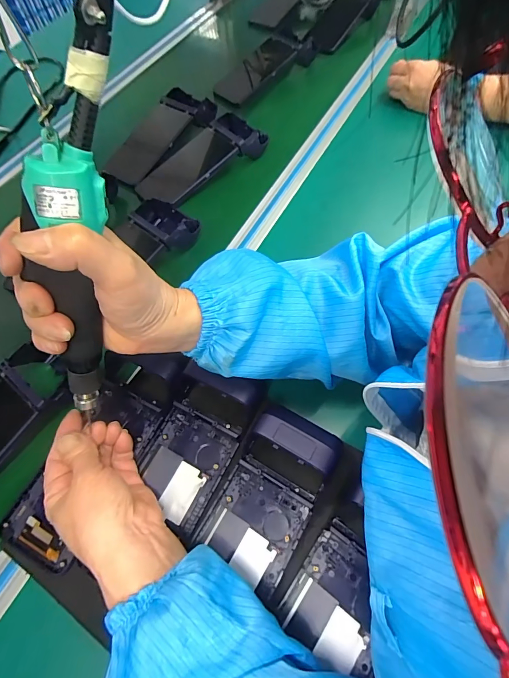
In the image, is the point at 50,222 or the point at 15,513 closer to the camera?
the point at 50,222

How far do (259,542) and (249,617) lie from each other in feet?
0.260

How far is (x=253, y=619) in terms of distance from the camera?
23.3 centimetres

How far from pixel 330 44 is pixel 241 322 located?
763 millimetres

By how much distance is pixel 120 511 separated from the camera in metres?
0.263

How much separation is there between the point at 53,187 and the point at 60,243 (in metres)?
0.031

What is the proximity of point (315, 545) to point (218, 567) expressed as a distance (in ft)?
0.324

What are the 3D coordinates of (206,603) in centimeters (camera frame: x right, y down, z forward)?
(-3.1, 17.1, 22.9)

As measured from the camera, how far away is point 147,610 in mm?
225

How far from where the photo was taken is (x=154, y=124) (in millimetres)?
594

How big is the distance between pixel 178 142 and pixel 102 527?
1.865ft

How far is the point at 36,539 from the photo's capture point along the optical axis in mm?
321

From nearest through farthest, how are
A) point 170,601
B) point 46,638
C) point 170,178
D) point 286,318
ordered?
1. point 170,601
2. point 286,318
3. point 46,638
4. point 170,178

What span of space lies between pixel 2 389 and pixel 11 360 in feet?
0.104

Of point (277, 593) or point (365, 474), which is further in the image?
point (277, 593)

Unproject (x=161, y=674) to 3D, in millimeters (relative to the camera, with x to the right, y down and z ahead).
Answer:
(-53, 193, 204)

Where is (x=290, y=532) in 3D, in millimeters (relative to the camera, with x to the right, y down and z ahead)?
(31, 170, 312)

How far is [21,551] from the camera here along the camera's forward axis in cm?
32.0

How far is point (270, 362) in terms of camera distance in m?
0.294

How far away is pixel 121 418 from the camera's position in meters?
0.374

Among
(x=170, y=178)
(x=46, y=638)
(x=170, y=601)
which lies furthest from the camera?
(x=170, y=178)

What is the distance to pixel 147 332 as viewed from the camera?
0.254 m

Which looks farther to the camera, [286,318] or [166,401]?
[166,401]
